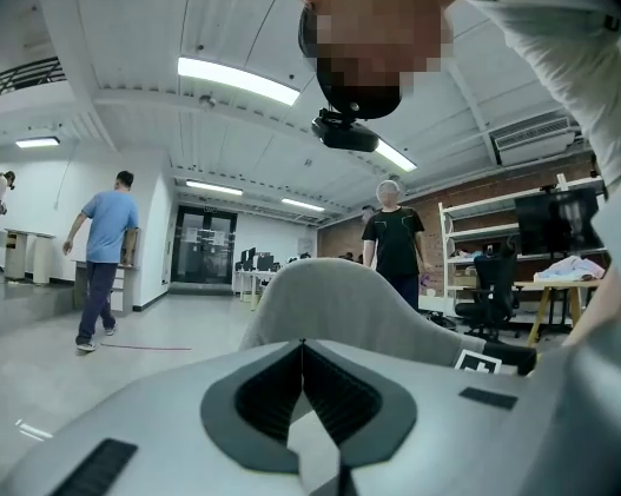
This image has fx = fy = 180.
> What's the range from the camera to the spot at pixel column 209, row 143 (m)? Format: JSON
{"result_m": 2.57}
> Estimate how far the spot at pixel column 209, row 143 lies from the spot at pixel column 196, row 119 in the physical scene. In m, please. Format: JSON
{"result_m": 0.59}
> Is the spot at pixel column 249, row 114 farther from the camera than the spot at pixel column 258, row 226, or is it the other way around? Format: JSON
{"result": "spot at pixel column 258, row 226"}
> Looking at this photo, would you say the spot at pixel column 198, row 97 is nearer to the camera than the spot at pixel column 196, row 119? Format: JSON
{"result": true}
> Can you measure the spot at pixel column 249, row 114 to the spot at pixel column 258, row 226 (m)? Format: JSON
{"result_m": 3.37}
> Which of the spot at pixel column 325, row 174 and the spot at pixel column 290, row 114 is at the greater distance from the camera? Format: JSON
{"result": "spot at pixel column 325, row 174"}
